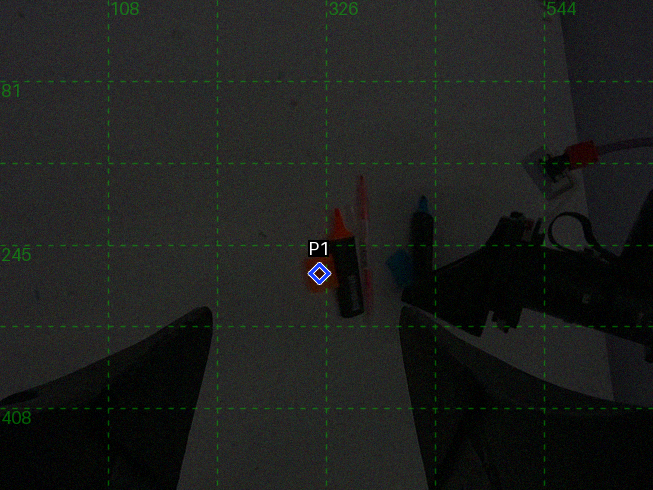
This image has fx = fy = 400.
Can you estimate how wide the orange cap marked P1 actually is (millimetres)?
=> The true width of the orange cap marked P1 is 29 millimetres.
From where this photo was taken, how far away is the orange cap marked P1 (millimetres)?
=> The depth of the orange cap marked P1 is 352 millimetres.
